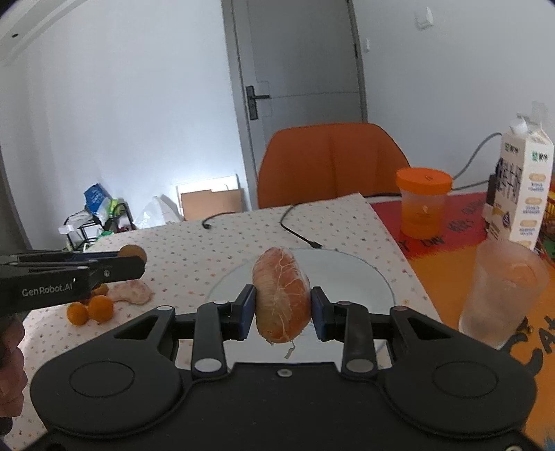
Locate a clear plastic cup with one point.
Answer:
(503, 291)

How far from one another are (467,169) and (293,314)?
94.6 centimetres

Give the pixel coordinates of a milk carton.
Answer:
(524,191)

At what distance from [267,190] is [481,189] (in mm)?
713

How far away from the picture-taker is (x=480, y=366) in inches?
1.78

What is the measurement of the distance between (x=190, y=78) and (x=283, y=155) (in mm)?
1240

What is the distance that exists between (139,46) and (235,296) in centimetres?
196.6

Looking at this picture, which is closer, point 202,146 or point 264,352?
point 264,352

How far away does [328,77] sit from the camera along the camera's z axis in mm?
1494

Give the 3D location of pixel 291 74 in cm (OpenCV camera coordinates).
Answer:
(3.9, -101.1, 147.3)

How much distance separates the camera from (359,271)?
0.999 feet

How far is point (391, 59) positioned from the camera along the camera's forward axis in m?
1.064

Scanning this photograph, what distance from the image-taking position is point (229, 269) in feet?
1.300

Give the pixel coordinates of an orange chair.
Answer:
[329, 160]

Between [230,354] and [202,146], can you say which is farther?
[202,146]

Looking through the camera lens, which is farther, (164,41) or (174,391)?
(164,41)

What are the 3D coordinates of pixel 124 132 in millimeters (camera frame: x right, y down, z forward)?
(-1194, -724, 1552)

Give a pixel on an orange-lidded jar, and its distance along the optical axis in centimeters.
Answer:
[423, 204], 37.6 centimeters

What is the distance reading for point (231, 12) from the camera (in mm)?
1232

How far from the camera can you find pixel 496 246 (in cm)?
20.9

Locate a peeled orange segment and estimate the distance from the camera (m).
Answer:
[281, 295], 0.126 m

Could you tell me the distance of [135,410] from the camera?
0.036 metres
